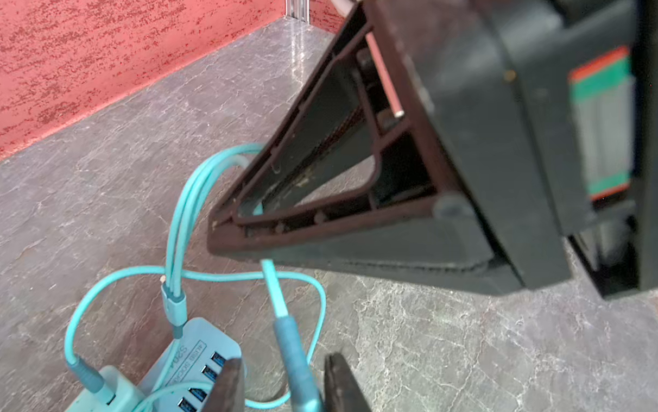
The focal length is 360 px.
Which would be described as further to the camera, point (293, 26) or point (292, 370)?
point (293, 26)

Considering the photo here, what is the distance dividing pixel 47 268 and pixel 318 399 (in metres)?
0.348

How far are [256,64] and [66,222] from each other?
1.104 feet

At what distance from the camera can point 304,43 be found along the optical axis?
0.593 m

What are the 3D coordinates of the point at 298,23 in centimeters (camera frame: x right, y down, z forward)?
(-5.6, -31.2, 63.7)

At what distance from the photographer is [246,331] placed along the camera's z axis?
29.7cm

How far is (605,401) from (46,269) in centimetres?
45.3

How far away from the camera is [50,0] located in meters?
0.374

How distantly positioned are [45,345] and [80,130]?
27.0 centimetres

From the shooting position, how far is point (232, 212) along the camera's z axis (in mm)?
110

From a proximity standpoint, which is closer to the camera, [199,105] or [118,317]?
[118,317]

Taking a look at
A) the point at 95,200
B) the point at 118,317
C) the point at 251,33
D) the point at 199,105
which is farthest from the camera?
the point at 251,33

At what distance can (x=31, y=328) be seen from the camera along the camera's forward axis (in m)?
0.285

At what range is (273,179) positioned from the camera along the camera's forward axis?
4.34 inches

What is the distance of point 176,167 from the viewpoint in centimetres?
40.3

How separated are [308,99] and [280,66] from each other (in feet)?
1.592

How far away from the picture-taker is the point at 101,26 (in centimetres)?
43.3

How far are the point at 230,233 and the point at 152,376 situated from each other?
18.8 centimetres

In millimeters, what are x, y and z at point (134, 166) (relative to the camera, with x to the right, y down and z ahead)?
(-227, -43, 401)

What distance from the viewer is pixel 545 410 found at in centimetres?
28.3

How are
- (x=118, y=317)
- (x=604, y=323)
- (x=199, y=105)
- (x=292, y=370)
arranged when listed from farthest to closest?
(x=199, y=105) > (x=604, y=323) > (x=118, y=317) > (x=292, y=370)

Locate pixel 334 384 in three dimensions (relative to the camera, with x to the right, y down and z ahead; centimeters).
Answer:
(0.1, 3.6, 8.6)
